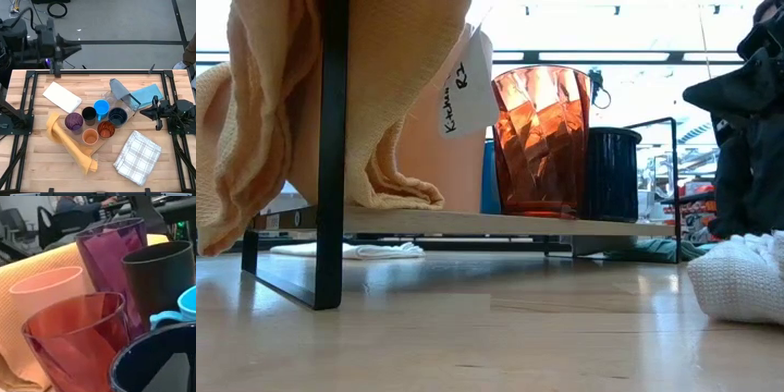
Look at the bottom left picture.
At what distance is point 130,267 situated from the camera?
33.5cm

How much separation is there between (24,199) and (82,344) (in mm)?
5293

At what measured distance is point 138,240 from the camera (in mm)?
409

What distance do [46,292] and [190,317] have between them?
14.1 cm

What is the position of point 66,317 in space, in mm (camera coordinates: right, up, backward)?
(-29, -23, -332)

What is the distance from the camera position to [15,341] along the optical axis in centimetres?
41.1

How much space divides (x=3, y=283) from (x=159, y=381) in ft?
1.20

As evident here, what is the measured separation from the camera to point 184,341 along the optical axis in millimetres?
259

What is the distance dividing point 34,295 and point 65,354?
0.09 m

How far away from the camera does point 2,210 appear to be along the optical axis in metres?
5.32

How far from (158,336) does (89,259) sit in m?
0.17

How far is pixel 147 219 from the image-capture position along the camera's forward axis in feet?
2.26

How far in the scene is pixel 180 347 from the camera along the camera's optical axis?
0.852 feet

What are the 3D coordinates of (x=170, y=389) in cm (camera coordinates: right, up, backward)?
(1.7, -2.2, -7.5)

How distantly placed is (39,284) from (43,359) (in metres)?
0.14

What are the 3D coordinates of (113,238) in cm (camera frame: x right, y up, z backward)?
(2.0, 6.5, -39.9)

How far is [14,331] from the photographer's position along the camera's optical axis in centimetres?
41.1

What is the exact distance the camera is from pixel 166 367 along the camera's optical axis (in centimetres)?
8.9
